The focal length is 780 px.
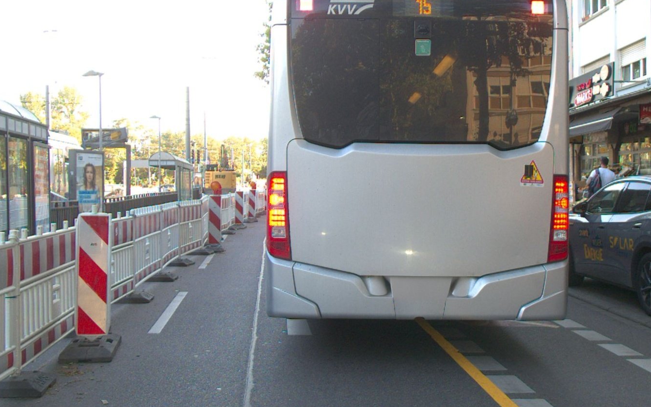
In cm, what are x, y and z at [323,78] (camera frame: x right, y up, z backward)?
(-2, 95, -624)

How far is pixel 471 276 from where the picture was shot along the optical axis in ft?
20.7

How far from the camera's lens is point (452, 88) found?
20.4 ft

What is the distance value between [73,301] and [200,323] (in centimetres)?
163

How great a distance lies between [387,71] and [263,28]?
139 ft

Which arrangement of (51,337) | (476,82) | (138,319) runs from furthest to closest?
(138,319), (51,337), (476,82)

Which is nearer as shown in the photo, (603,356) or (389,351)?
(389,351)

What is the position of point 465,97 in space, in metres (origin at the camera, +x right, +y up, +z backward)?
(1.12, 0.81, -6.20)

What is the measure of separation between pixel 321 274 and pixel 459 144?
149 centimetres

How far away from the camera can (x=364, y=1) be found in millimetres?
6273

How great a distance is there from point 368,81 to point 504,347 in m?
2.40

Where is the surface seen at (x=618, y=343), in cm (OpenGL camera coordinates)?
(287, -130, -761)

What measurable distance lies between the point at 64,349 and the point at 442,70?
3995mm

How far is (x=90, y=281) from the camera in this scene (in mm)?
6987

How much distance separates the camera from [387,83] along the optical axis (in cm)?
624

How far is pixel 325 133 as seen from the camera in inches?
247

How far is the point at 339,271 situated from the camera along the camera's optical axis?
6.27 meters

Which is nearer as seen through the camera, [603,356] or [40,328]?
[40,328]

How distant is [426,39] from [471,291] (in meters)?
1.97

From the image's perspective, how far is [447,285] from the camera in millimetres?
6238

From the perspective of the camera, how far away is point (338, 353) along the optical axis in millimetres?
6194

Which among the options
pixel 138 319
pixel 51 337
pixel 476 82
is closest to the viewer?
pixel 476 82

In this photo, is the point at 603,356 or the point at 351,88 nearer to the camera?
the point at 351,88
